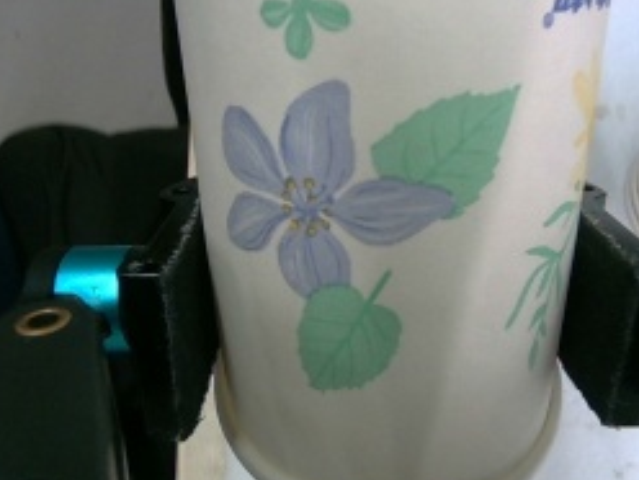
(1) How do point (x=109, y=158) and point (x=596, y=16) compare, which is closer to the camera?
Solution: point (x=596, y=16)
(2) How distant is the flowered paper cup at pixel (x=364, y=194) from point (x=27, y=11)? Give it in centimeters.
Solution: 131.7
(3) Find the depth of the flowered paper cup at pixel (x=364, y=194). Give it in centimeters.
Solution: 6.9
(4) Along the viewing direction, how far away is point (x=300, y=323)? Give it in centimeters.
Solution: 7.9
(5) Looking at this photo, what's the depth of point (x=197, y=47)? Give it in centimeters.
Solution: 7.2
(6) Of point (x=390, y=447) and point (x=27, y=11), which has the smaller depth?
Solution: point (x=390, y=447)
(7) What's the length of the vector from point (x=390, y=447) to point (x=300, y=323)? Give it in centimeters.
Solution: 2.4
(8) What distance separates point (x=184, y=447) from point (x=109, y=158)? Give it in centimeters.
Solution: 23.1
